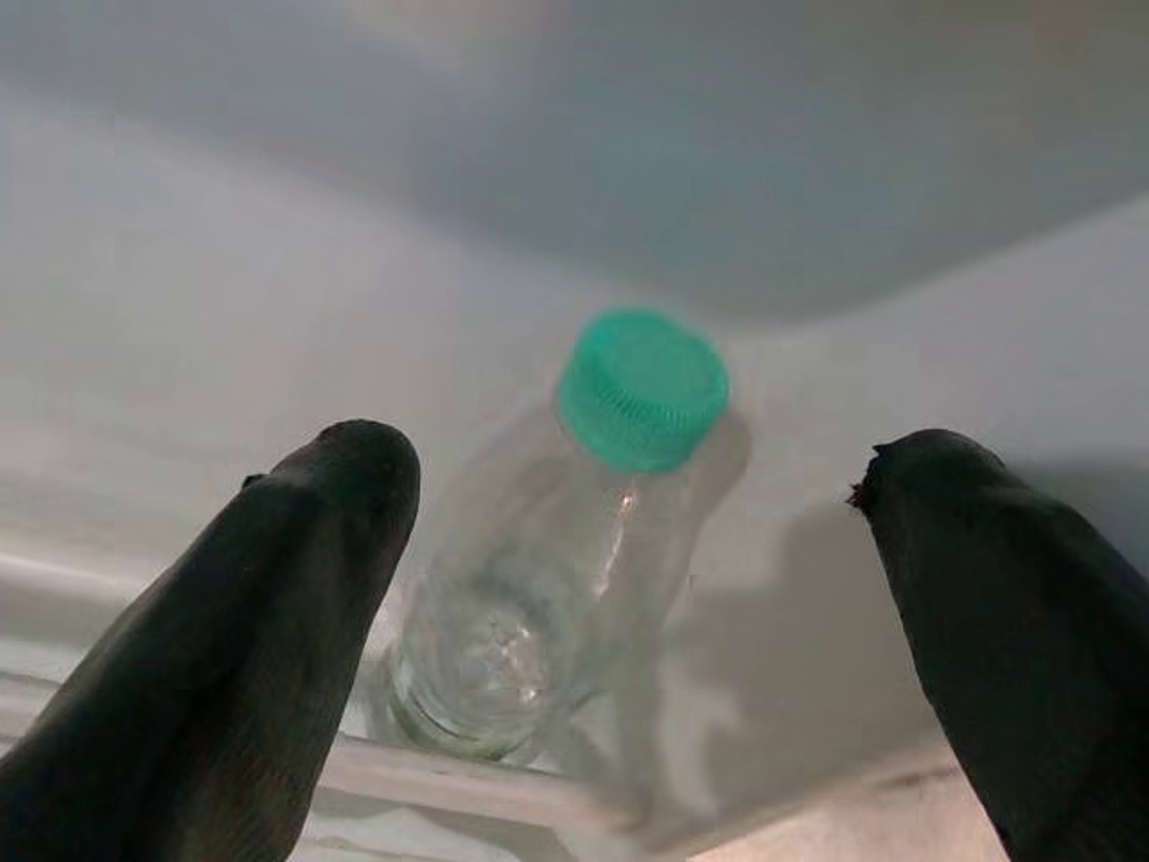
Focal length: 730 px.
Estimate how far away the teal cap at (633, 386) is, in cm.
12.9
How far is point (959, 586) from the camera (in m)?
0.082
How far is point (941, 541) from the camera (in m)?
0.085
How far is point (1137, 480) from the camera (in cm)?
9.7
